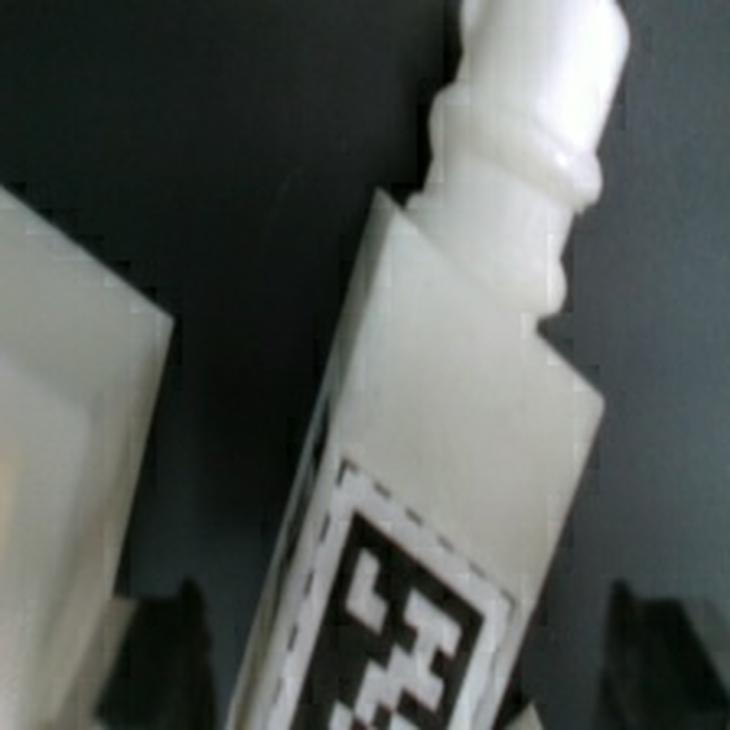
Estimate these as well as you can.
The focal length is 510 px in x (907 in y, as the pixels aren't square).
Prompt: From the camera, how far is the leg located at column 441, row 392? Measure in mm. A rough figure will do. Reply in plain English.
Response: The camera is 64 mm from the leg located at column 441, row 392.

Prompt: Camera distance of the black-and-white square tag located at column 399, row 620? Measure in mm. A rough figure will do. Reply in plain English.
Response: It's 68 mm away.

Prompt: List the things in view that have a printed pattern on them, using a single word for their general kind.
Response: Parts

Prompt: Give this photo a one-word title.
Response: Components

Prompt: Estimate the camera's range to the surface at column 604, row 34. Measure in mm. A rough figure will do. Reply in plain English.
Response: 65 mm from the camera.

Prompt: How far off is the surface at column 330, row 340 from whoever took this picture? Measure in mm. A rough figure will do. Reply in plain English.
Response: Roughly 92 mm.

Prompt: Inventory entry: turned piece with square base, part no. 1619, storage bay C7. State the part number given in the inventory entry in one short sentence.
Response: The part number is 1619.

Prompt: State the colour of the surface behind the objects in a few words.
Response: Dark grey, nearly black

